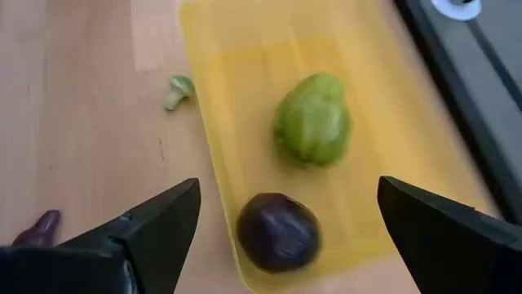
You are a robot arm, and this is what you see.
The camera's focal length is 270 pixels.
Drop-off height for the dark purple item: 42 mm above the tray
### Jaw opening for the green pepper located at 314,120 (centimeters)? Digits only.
6.9

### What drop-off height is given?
42 mm

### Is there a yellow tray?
Yes, there is a yellow tray in view.

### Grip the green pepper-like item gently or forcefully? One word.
Gently

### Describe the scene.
A yellow tray on a light wooden surface holds a green, pepper-like item and a dark purple, rounded item. A small green piece and a dark reddish item lie outside the tray, and part of a grey panel shows at the upper right. Two black gripper fingers reach in from the bottom.

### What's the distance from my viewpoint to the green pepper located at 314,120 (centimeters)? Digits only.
23.0

